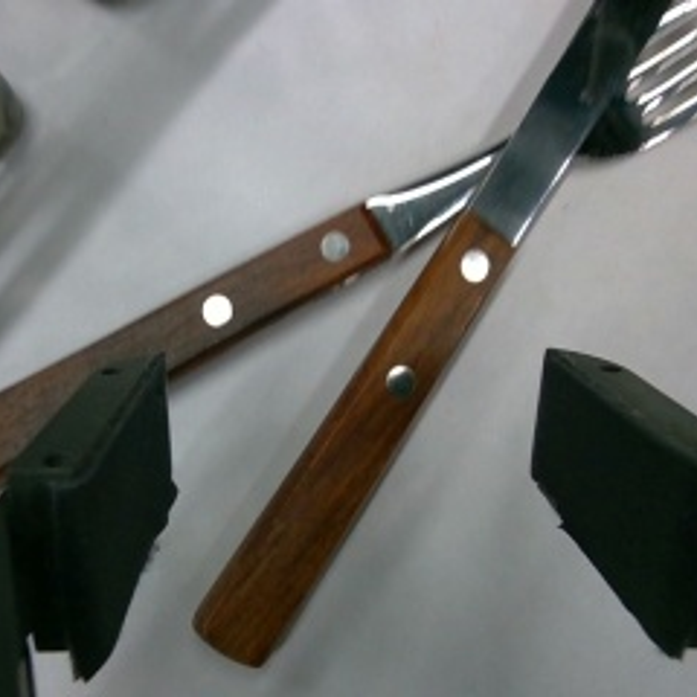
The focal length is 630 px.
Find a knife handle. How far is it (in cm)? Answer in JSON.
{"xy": [257, 599], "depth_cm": 11.7}
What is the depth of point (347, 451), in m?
0.120
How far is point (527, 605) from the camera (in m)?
0.125
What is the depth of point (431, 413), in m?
0.131
